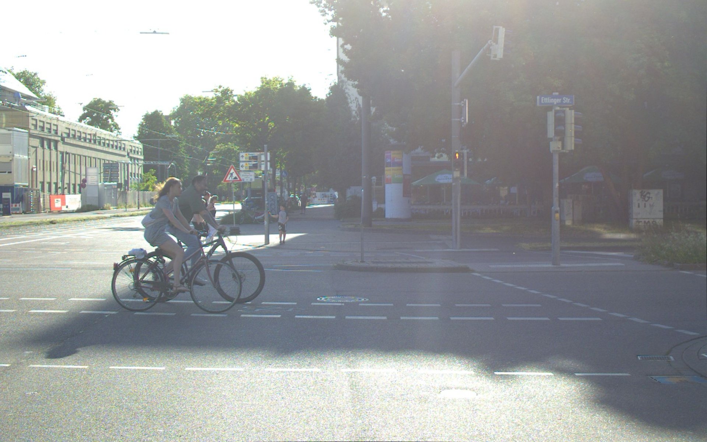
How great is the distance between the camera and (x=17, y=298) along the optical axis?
60.8ft

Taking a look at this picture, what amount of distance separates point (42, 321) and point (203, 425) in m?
7.16

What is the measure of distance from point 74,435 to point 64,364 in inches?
134

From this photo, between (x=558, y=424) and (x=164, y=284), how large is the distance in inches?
336

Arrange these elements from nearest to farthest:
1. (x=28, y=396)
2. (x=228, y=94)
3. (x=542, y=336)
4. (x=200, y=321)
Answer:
1. (x=28, y=396)
2. (x=542, y=336)
3. (x=200, y=321)
4. (x=228, y=94)

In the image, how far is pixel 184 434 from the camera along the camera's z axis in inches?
331

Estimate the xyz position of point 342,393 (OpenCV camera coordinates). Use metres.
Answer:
(-0.07, 1.42, 10.18)

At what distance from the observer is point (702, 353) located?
13066 mm

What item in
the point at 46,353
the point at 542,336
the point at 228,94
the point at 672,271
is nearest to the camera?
the point at 46,353

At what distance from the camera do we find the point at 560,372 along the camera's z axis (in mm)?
11733

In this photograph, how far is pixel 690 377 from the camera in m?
11.5

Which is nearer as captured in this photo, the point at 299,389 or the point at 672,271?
the point at 299,389

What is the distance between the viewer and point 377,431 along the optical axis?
28.4 ft

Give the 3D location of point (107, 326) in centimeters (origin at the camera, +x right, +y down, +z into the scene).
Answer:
(-288, 129, 1492)

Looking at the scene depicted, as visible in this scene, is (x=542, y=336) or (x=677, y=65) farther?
(x=677, y=65)

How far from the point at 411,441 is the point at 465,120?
32781 mm

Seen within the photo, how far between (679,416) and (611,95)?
113ft

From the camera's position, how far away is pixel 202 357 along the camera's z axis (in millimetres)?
12312

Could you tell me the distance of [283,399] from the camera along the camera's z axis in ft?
32.1

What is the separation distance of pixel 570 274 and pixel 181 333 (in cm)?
1095

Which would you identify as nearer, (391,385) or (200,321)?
(391,385)

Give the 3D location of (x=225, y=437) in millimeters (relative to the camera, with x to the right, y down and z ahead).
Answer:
(-826, 1444, 8300)

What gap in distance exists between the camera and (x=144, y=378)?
10.8m
